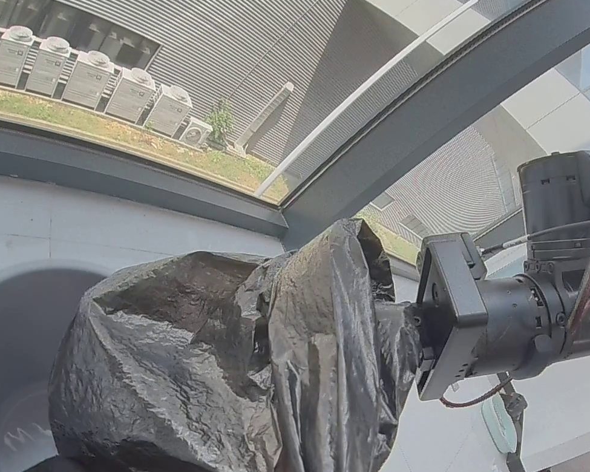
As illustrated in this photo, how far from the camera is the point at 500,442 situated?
51.69 inches

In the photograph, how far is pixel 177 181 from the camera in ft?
2.523

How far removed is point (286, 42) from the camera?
648 millimetres

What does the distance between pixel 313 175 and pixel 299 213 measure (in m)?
0.121

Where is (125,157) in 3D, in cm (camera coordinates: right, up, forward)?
(-37.5, 19.1, 68.0)

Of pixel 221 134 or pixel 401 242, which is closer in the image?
pixel 221 134

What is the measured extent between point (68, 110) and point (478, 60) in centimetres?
93.5

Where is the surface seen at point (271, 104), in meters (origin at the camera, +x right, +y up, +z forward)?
(-0.058, 0.316, 0.757)

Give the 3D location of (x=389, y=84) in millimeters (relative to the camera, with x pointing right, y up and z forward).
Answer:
(238, 412, 809)

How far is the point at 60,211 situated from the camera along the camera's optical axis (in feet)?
1.743

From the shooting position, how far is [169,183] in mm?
734

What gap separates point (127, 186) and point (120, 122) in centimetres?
13.7

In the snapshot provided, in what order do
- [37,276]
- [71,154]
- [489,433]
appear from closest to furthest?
[37,276] < [71,154] < [489,433]

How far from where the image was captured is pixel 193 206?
2.559 feet

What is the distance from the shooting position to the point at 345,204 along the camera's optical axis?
35.05 inches

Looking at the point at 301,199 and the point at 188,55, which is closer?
the point at 188,55

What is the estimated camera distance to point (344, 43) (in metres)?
0.685

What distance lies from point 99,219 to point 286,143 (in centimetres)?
49.8

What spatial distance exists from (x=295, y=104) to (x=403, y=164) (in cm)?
31.2

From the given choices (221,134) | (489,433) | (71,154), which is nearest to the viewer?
(71,154)

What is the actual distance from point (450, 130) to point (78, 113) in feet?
2.742

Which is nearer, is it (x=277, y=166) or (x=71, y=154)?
(x=71, y=154)

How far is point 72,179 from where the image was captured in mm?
576
